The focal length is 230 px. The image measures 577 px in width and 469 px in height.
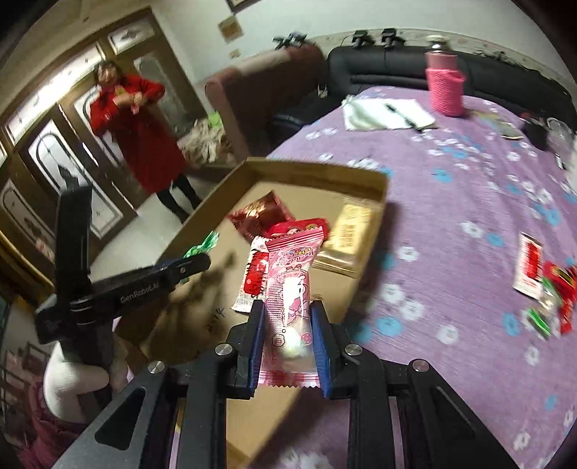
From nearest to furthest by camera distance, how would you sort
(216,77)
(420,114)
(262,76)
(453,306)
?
(453,306) < (420,114) < (216,77) < (262,76)

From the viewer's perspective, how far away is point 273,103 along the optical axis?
125.7cm

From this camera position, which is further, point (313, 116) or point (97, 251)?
point (97, 251)

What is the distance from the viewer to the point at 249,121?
3.968 ft

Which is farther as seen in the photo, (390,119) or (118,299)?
(390,119)

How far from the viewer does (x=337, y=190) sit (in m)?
0.264

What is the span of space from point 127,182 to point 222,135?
63.14 inches

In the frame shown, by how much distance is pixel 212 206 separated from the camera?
28.4 cm

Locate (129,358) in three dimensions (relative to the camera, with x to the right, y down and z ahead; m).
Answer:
(-0.166, 0.125, 0.162)

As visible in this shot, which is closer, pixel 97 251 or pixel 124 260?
pixel 124 260

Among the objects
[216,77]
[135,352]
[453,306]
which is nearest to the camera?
[453,306]

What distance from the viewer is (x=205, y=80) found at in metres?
2.366

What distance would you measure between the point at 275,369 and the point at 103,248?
3.206 m

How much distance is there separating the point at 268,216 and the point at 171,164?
148.4cm

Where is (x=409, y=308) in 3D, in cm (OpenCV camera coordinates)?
(10.1, 6.0, 16.1)

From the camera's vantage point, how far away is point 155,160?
128.1 cm

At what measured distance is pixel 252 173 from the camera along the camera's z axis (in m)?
0.323

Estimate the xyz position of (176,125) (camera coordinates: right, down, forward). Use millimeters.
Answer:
(-1559, -1557, 2600)

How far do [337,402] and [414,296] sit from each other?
10.7 centimetres

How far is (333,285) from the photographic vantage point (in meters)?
0.194

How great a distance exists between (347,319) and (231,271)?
13.1cm

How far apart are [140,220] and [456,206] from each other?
2835 mm

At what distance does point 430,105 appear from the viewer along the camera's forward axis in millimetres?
388
